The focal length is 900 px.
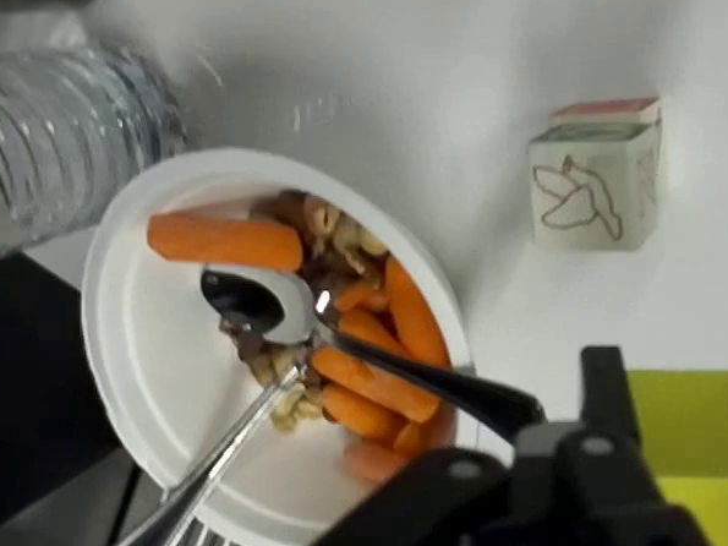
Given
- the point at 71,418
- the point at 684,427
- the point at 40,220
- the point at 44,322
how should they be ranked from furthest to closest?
the point at 44,322 > the point at 71,418 > the point at 40,220 > the point at 684,427

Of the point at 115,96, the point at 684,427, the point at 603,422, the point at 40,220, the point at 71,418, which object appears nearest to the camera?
the point at 603,422

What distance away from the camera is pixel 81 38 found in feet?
1.26

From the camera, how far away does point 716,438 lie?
0.15 m

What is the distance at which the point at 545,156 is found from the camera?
23.9 centimetres

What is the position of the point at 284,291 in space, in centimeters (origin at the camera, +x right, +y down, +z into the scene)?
(-2.7, 0.7, 33.7)

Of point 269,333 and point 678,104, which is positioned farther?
point 269,333

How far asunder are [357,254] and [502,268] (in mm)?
52

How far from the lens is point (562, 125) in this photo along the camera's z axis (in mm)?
262

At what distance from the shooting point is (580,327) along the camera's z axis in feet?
1.03

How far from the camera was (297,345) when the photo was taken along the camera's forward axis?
1.168ft

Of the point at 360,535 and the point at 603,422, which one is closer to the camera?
the point at 360,535

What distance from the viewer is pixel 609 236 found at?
0.24m

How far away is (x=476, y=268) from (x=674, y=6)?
114 mm

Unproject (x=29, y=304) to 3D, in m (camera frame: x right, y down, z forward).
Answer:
(-0.138, 0.014, 0.413)

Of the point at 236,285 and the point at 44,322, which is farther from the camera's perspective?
the point at 44,322

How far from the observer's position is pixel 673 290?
0.29 meters

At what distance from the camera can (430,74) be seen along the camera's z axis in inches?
12.39

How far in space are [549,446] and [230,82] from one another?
10.08 inches

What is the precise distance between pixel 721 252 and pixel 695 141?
0.04m

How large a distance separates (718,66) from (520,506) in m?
0.20

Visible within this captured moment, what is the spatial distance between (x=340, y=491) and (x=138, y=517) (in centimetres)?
9.7

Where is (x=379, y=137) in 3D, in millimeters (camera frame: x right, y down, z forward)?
(7, -49, 332)
